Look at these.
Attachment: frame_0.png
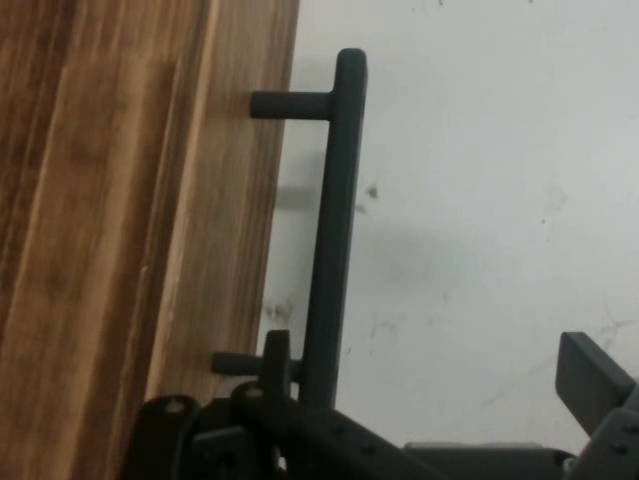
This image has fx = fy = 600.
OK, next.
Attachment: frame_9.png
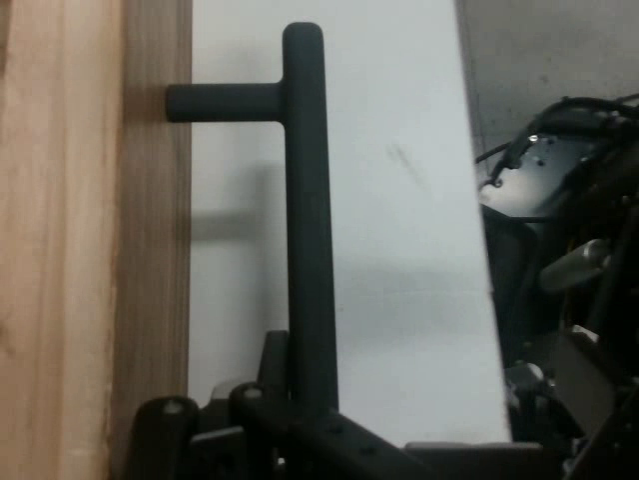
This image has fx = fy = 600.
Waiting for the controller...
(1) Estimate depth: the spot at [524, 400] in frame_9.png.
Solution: 659 mm.
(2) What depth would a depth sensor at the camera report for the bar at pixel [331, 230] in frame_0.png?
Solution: 272 mm.
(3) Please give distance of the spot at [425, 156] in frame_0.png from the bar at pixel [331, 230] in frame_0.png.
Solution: 108 mm.
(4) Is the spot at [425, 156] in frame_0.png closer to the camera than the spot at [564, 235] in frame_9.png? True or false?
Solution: True.
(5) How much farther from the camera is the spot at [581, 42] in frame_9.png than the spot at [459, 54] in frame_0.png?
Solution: 599 mm.
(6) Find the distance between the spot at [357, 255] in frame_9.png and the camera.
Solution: 283 mm.
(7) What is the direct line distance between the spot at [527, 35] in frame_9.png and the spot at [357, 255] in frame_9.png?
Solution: 815 mm.
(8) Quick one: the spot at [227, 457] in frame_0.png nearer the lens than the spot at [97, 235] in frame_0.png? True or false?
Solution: True.
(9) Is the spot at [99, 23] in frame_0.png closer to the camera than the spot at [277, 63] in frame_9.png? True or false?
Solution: True.
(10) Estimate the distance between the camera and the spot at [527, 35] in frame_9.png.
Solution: 961 mm.
